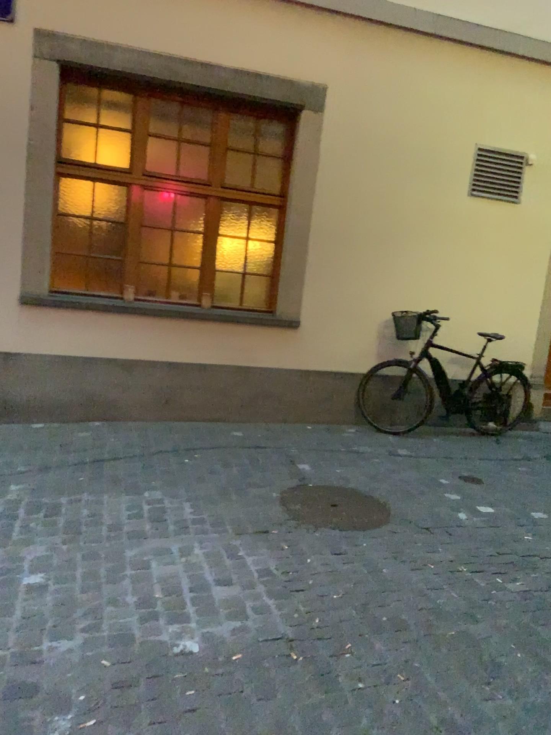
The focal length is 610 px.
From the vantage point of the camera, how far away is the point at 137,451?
460 cm

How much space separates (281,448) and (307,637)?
2.59 meters

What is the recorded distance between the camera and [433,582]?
2941mm

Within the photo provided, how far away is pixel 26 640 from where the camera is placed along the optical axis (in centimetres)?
227

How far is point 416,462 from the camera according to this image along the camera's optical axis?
4957mm

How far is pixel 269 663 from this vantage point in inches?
87.6

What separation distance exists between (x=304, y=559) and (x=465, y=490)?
176 cm

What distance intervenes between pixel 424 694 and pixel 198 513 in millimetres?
1802

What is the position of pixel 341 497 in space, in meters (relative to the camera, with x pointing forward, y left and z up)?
(4.07, -0.45, -0.91)

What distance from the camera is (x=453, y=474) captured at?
475 cm

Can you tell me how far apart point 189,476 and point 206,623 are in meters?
1.78

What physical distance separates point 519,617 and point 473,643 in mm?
362

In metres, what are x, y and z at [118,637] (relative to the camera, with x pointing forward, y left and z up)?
(2.32, 0.60, -1.06)

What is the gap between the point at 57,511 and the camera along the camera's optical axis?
348 centimetres

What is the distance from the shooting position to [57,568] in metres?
2.83

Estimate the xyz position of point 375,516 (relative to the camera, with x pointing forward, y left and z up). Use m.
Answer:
(3.76, -0.62, -0.97)

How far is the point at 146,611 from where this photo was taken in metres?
2.52
